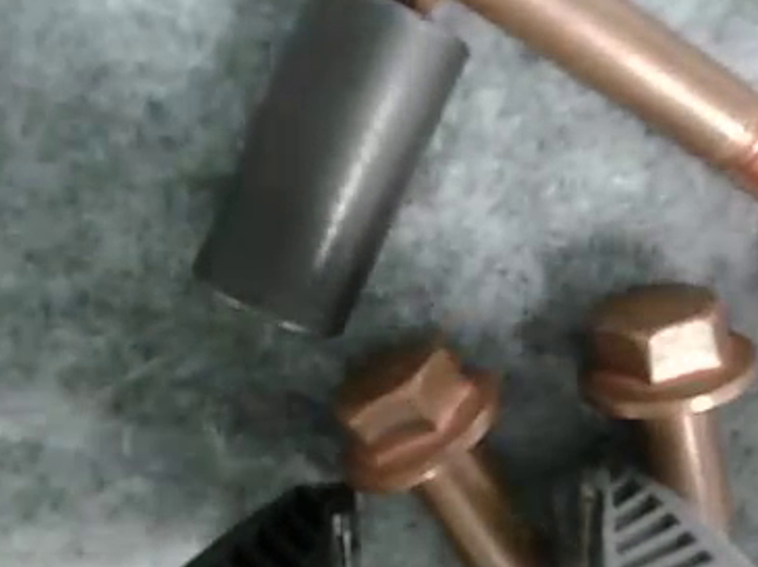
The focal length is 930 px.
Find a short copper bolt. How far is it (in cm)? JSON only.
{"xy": [667, 354], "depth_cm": 10.3}
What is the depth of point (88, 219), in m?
0.11
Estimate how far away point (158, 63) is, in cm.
10.4
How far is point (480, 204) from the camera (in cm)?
11.1
